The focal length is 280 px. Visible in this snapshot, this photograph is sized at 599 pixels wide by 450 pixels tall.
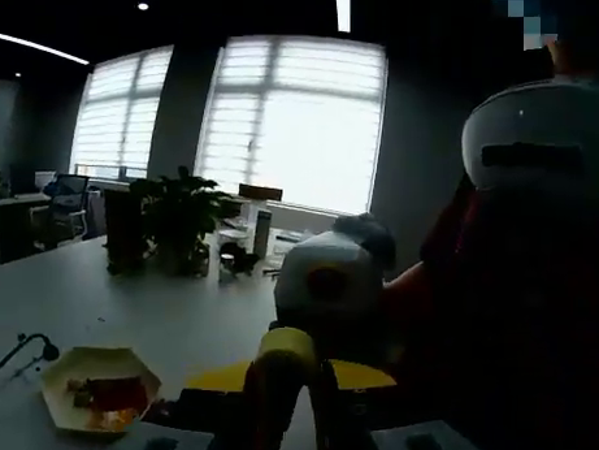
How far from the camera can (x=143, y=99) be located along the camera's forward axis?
2599mm

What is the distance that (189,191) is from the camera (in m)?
0.928

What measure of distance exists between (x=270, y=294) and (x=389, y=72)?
2340 mm

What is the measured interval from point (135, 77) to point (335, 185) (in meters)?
2.779

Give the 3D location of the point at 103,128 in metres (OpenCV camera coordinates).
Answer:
(-2.520, -1.304, 2.715)

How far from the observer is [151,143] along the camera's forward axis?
2576mm

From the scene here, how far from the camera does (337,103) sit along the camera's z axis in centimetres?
234.3

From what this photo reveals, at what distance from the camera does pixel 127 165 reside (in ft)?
8.897

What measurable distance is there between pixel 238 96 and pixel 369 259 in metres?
2.693

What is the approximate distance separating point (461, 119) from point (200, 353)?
2.740 m

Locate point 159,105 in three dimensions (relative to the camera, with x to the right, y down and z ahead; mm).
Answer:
(-1520, -1328, 2514)

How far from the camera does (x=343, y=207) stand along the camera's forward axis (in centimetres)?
245.7

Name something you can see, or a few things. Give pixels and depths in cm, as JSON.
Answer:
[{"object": "potted plant", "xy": [177, 212], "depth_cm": 85.1}, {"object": "hexagonal container", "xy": [100, 389], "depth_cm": 27.9}, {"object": "white table", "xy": [129, 310], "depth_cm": 56.0}]

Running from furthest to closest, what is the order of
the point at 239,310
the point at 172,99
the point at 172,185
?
the point at 172,99 > the point at 172,185 > the point at 239,310

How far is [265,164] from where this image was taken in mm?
2496

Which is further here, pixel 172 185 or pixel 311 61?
pixel 311 61

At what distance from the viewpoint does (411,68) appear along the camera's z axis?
2158mm

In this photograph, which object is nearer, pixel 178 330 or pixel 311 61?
pixel 178 330
